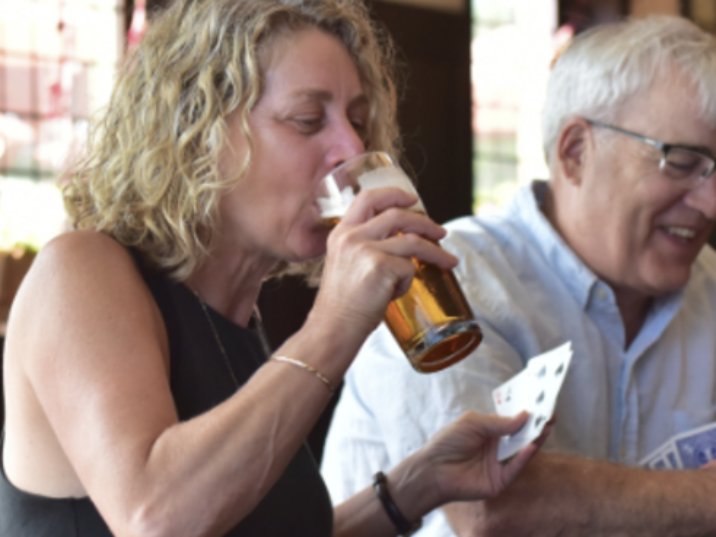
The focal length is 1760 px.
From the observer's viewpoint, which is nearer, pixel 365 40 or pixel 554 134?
pixel 365 40

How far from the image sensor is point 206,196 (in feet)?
6.08

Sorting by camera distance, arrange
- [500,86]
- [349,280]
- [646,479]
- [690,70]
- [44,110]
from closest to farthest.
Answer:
1. [349,280]
2. [646,479]
3. [690,70]
4. [44,110]
5. [500,86]

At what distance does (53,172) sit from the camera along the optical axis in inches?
182

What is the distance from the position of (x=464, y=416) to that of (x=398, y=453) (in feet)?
1.03

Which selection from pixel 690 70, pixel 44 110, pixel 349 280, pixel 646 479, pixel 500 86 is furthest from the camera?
pixel 500 86

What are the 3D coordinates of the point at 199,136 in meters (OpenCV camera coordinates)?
(-0.17, -0.14, 1.88)

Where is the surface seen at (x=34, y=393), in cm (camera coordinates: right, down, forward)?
(-32, 12, 175)

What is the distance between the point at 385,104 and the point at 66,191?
0.39 m

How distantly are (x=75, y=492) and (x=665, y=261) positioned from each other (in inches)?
41.2

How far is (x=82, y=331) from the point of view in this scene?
5.46 feet

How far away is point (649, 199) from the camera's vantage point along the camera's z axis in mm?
2441

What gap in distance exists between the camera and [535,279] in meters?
2.45

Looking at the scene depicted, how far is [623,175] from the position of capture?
8.03ft

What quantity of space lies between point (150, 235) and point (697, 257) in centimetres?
107

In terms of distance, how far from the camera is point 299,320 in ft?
16.5

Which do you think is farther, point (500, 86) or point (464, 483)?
point (500, 86)

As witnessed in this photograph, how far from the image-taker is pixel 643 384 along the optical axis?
248 cm

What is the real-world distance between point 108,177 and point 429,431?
532mm

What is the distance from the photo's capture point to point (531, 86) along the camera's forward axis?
656 centimetres

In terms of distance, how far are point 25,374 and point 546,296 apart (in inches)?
35.9

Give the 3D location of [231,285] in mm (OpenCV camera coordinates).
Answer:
(-141, 19, 1956)

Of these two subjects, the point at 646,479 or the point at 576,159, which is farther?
the point at 576,159
